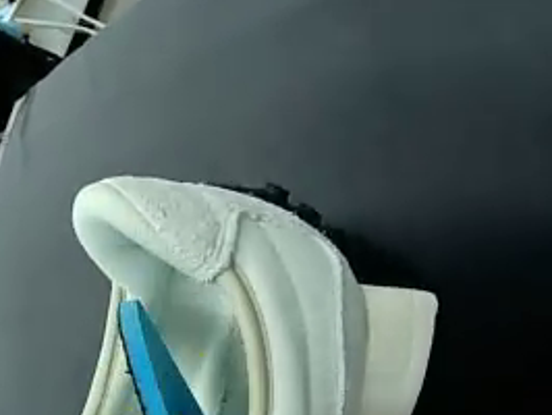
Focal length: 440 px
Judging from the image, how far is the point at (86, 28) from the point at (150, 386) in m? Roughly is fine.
3.36 metres.

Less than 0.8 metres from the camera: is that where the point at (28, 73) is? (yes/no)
No.

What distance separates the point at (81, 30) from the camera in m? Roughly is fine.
2.78 metres.

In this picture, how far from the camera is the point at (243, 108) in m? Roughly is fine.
0.27 metres.

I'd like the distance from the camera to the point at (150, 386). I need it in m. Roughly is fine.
0.10 metres.

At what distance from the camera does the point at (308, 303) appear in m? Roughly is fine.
0.10 metres.

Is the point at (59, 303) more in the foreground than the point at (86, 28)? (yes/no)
Yes.

